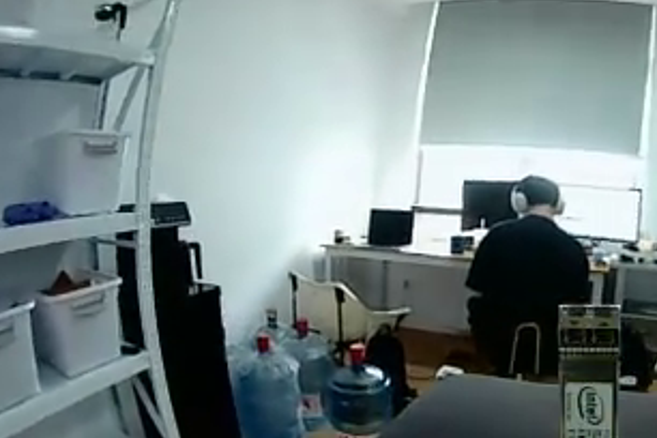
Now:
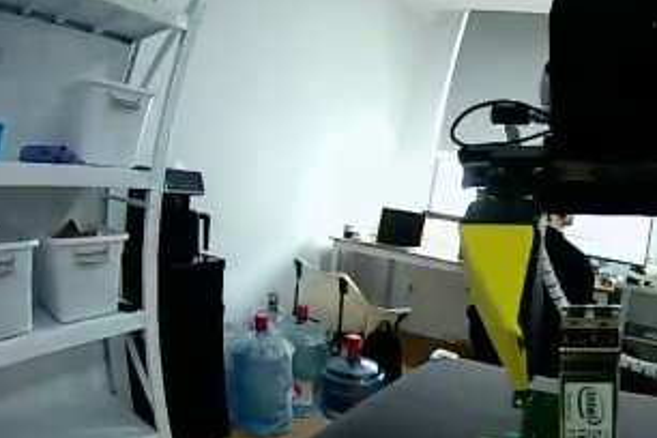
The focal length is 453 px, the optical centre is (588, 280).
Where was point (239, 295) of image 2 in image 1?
[237, 314]
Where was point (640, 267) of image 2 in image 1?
[633, 243]
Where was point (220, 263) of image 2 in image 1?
[215, 290]
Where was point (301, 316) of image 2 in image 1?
[302, 330]
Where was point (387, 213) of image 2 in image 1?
[376, 214]
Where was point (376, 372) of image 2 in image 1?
[382, 379]
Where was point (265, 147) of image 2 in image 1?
[247, 164]
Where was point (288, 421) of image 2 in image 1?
[301, 436]
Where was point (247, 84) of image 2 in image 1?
[223, 104]
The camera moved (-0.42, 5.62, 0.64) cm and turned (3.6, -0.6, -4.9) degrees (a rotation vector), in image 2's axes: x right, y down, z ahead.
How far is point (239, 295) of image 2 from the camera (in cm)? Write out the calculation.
Same point in image 1: (237, 314)
Lens distortion: too large to triangulate
Depth by eye ≈ 175.9 cm
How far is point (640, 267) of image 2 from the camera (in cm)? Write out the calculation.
Same point in image 1: (633, 243)
Lens distortion: small
Corrected for the turn = (633, 243) rotated by (-3.6, 0.6, 4.9) degrees = (639, 276)
Parallax in y = 276 − 267 = 9 px, too small to triangulate
Depth by eye ≈ 295.6 cm
